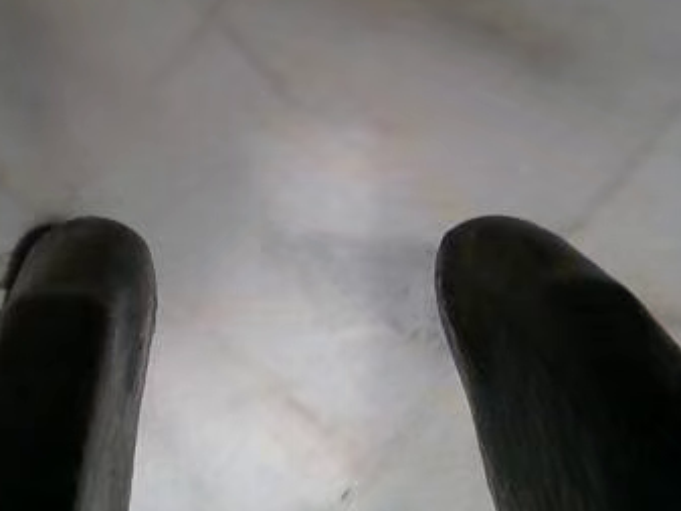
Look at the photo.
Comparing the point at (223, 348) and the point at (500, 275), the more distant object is the point at (223, 348).
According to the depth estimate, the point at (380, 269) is 63.9 cm from the camera.
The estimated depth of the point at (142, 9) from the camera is 58.4 cm.
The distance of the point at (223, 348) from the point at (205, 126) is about 17.3 cm.
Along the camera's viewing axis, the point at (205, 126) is 60.5 cm out.
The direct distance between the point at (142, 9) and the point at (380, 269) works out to 26.7 cm.
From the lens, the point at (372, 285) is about 64.0 cm away.
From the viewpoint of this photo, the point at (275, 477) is 66.2 cm away.
